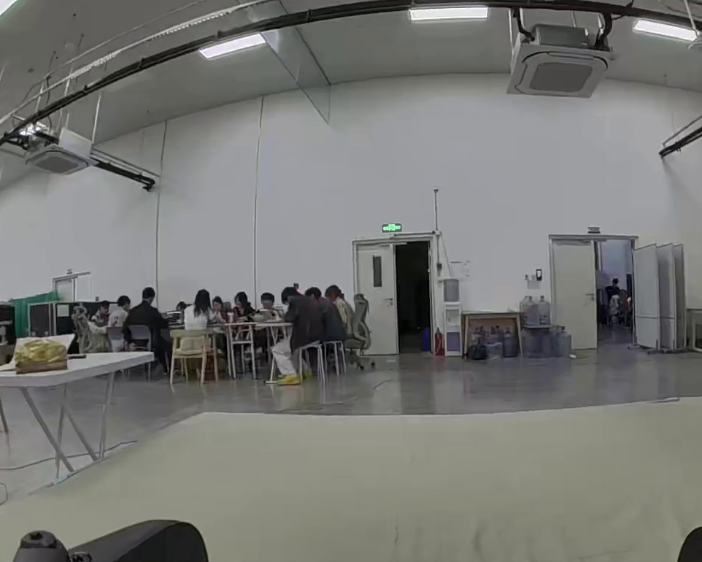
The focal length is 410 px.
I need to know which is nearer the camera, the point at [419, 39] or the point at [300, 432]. point at [300, 432]
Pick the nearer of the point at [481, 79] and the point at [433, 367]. point at [433, 367]
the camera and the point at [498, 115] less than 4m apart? no
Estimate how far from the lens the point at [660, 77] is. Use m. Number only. 6.09
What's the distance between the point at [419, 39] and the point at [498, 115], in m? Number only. 2.11
